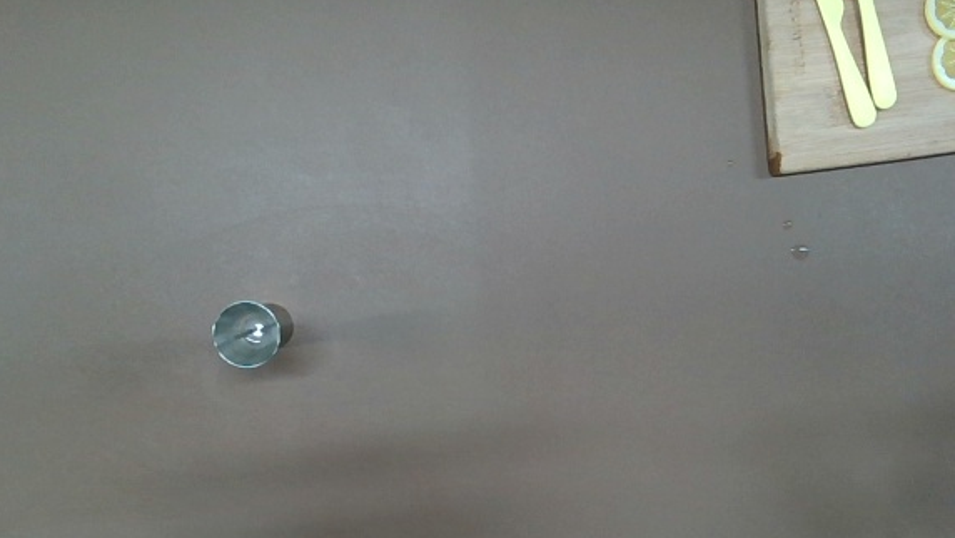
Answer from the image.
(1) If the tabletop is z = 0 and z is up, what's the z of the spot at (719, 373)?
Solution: approximately 0 millimetres
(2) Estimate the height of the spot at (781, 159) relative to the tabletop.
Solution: approximately 18 millimetres
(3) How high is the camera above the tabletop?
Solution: approximately 586 millimetres
